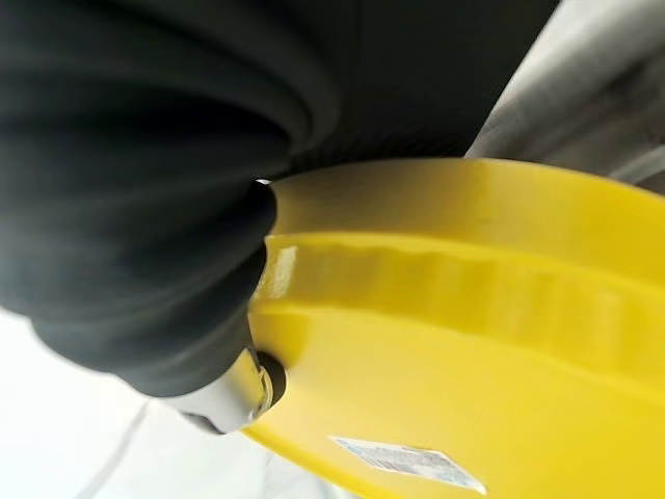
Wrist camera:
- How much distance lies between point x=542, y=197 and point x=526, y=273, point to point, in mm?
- Approx. 18 mm.
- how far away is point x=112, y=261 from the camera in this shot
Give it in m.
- Approx. 0.053 m.
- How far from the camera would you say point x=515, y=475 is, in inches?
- Approx. 5.0 in.
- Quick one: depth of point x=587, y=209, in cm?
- Approx. 6.4 cm.
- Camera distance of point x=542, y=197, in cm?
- Approx. 6.8 cm.
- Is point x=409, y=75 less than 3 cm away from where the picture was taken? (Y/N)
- N.
